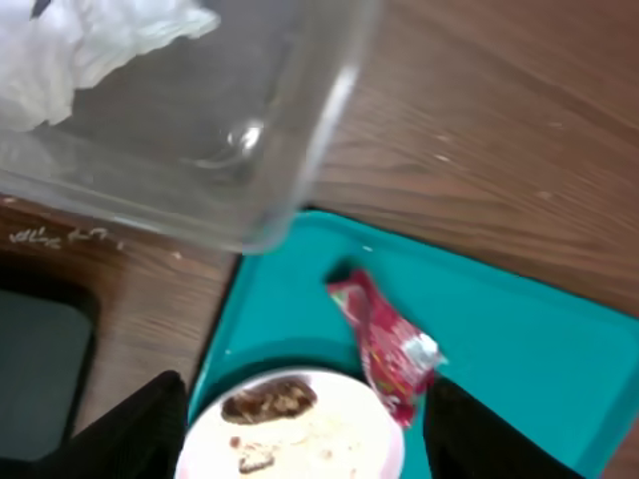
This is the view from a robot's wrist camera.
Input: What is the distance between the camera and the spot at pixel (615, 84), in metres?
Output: approx. 0.329m
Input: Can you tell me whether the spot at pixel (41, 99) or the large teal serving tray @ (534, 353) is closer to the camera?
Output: the spot at pixel (41, 99)
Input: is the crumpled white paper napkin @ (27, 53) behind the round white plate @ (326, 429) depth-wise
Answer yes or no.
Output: no
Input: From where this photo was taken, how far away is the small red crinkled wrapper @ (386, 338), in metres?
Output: approx. 0.338m
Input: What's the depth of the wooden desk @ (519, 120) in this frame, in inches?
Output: approx. 12.6in
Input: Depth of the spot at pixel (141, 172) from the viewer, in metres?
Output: approx. 0.275m
